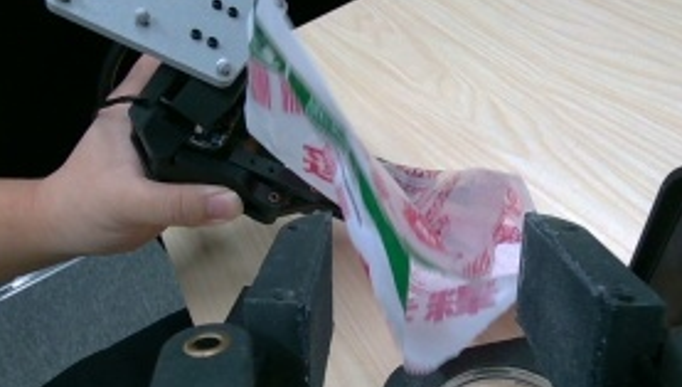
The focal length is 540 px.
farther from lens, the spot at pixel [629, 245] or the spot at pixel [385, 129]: The spot at pixel [385, 129]
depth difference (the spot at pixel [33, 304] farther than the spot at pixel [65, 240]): 38.7 inches
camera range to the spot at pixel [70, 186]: 11.3 inches
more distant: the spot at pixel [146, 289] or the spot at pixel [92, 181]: The spot at pixel [146, 289]
